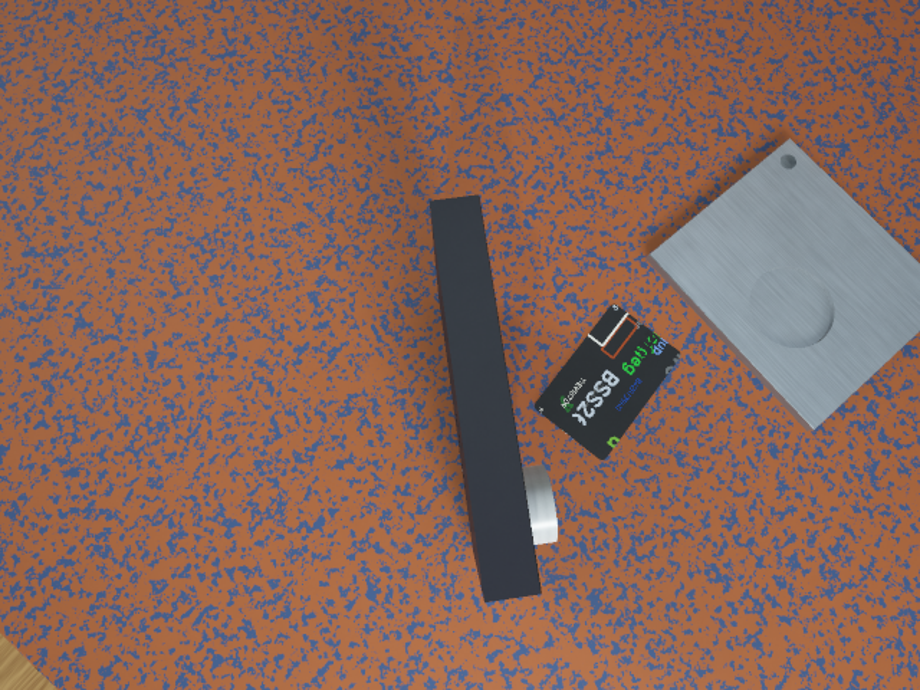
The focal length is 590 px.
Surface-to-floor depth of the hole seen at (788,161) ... 0.006 m
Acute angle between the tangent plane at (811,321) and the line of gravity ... 90 degrees
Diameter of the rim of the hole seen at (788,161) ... 0.011 m
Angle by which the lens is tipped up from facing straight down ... 12 degrees
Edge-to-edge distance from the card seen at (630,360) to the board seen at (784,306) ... 0.026 m
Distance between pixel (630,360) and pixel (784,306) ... 0.105 m
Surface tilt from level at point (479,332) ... 0 degrees
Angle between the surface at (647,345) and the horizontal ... 0 degrees
